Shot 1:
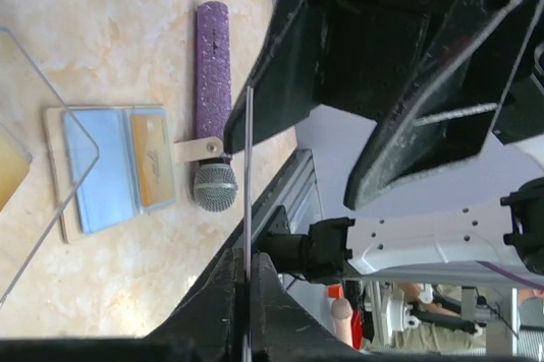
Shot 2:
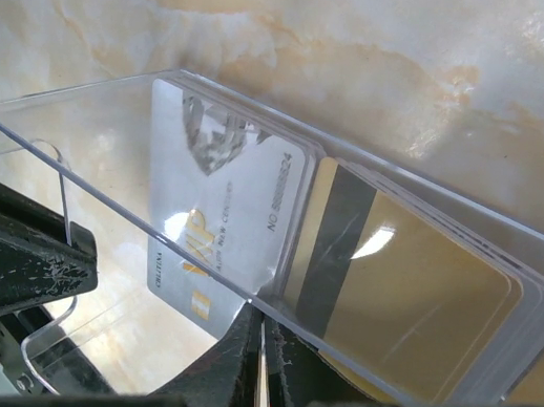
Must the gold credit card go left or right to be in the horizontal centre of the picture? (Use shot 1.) right
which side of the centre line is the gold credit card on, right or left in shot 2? right
